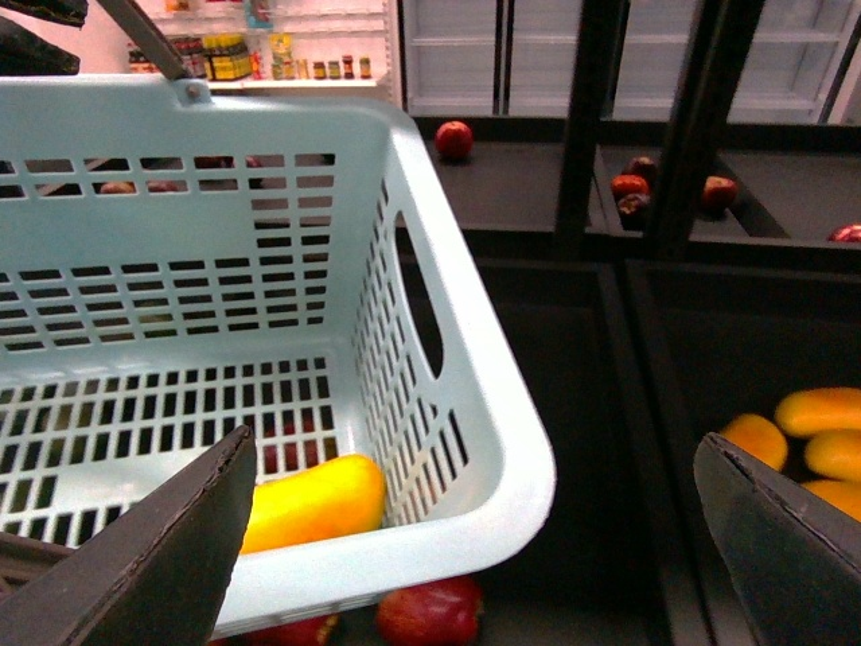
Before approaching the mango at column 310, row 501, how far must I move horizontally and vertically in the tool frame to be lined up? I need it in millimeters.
The sideways and vertical offset from the gripper's axis to the mango at column 310, row 501 is 77 millimeters to the left and 167 millimeters down.
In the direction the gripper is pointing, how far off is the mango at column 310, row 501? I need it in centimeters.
That'd be 13.8 centimeters.
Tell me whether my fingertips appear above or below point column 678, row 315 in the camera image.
In the camera image, the fingertips are below point column 678, row 315.
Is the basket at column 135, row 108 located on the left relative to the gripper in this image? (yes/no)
Yes
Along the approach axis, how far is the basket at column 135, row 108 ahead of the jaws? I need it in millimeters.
Approximately 239 millimeters.
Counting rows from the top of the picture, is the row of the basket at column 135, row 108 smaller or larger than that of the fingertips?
The row number is smaller for the basket at column 135, row 108.
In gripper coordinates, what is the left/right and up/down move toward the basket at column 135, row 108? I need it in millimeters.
Shift 172 millimeters to the left and 29 millimeters up.
